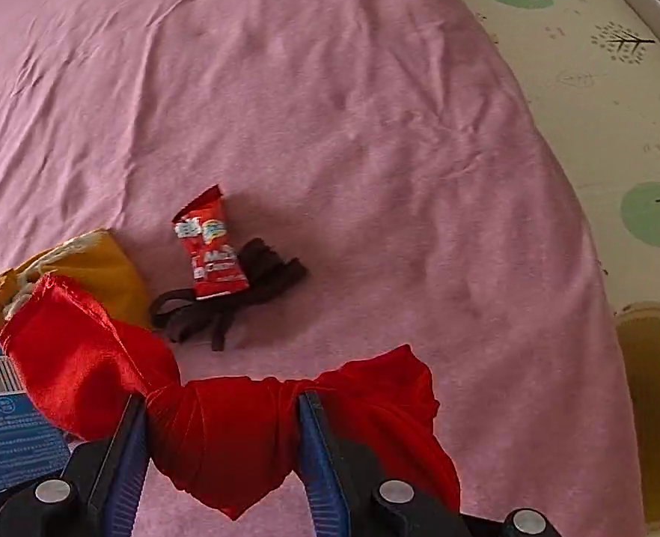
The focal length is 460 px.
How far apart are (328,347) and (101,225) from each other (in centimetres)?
24.5

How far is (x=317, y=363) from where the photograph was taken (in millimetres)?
297

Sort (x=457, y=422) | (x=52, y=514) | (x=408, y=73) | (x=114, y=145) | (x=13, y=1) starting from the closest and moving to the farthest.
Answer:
(x=52, y=514) < (x=457, y=422) < (x=408, y=73) < (x=114, y=145) < (x=13, y=1)

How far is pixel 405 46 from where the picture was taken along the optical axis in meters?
0.409

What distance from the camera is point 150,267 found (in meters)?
0.354

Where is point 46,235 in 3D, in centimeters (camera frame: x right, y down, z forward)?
(-28.5, -3.7, 40.2)

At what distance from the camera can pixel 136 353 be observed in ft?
0.377

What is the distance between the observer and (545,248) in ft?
1.015

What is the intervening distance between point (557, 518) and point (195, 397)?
0.249 meters

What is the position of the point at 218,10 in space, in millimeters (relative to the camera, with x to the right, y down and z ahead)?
(-121, -322, 493)

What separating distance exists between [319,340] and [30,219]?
1.146 ft

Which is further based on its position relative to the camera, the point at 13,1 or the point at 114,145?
the point at 13,1

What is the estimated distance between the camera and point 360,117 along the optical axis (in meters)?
0.380

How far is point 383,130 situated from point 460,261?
0.128 meters

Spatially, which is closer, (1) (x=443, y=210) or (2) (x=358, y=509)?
(2) (x=358, y=509)

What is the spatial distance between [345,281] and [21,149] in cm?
45.5

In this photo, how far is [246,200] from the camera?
0.364m

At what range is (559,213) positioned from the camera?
0.322m

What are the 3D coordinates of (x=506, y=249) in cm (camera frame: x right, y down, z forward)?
(12.8, -1.5, 31.3)

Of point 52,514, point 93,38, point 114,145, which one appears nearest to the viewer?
point 52,514

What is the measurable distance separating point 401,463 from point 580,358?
21.5 cm

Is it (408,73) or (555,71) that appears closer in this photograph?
(408,73)

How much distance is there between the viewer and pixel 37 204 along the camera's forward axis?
1.395ft
